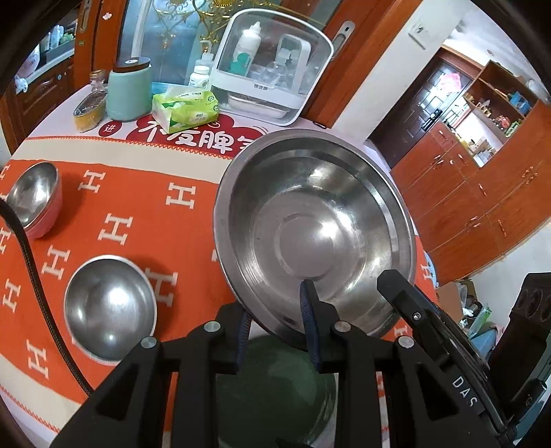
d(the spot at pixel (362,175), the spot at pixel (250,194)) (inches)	3.8
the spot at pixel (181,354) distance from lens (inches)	2.6
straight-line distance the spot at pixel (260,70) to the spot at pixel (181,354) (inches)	22.0
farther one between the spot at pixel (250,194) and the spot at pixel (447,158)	spot at pixel (447,158)
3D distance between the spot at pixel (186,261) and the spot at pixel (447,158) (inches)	84.8
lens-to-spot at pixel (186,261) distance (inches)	10.4
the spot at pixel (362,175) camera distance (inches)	6.4
